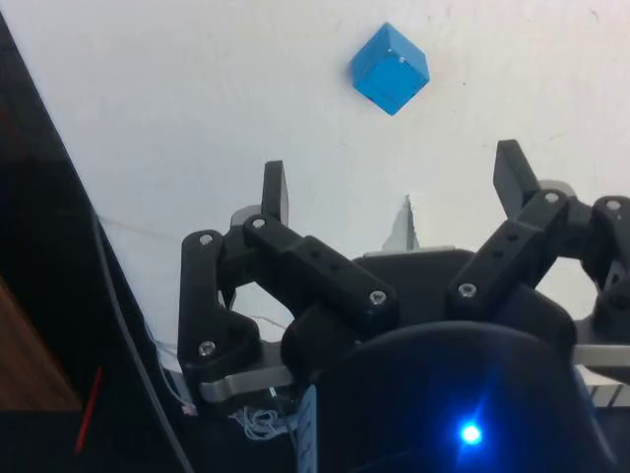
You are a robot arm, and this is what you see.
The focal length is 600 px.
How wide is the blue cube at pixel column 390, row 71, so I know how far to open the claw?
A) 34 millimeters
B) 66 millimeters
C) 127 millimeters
B
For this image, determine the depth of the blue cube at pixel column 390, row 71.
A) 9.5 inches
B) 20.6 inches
B
